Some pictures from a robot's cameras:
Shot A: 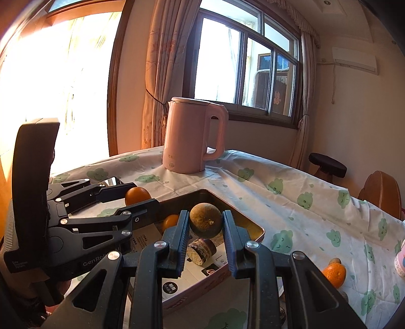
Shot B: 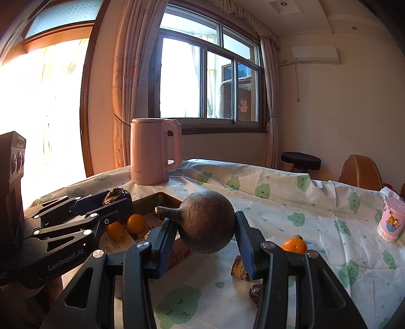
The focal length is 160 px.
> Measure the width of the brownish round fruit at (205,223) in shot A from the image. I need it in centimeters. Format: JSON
{"answer_cm": 2.4}
